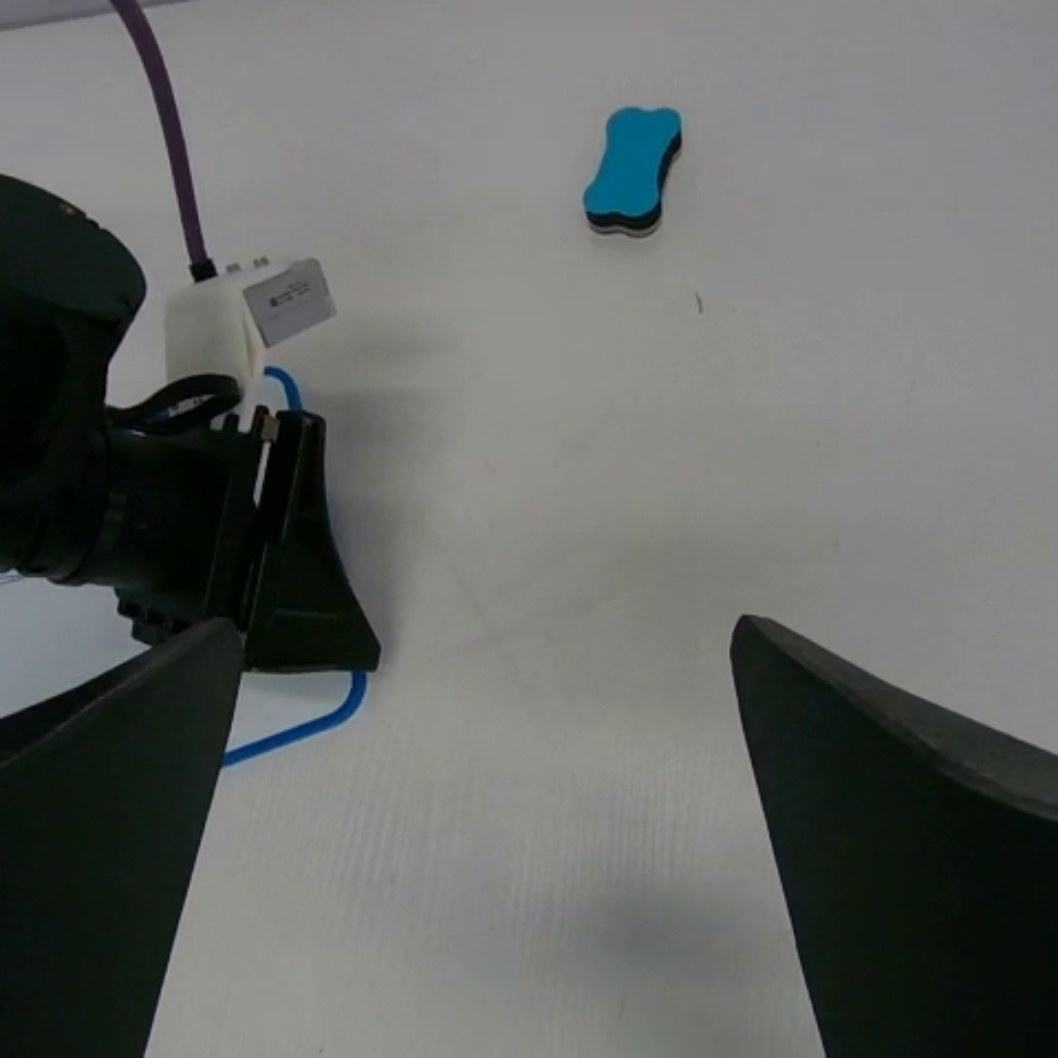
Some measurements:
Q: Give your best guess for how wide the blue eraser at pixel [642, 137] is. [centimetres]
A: 3.5
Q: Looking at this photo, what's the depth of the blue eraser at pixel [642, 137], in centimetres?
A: 45.9
